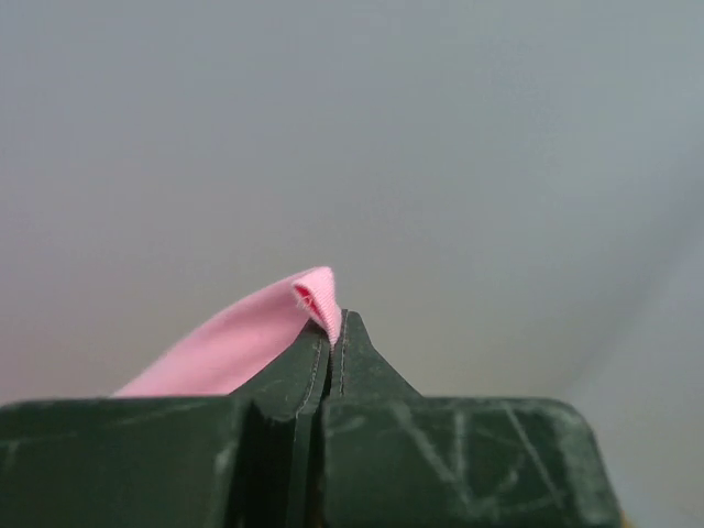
**Question:** Please tell me the depth of pixel (416, 69) as seen from the camera. A rough figure will do. Spell it out.
**Answer:** four hundred eight millimetres

**Question:** Estimate the camera's range to pixel (474, 77). A rough figure will do. Spell it out.
**Answer:** four hundred thirty-two millimetres

**Question:** dist pixel (154, 260) to pixel (538, 286)? A rough figure will do. Spell it out.
**Answer:** five hundred thirty-one millimetres

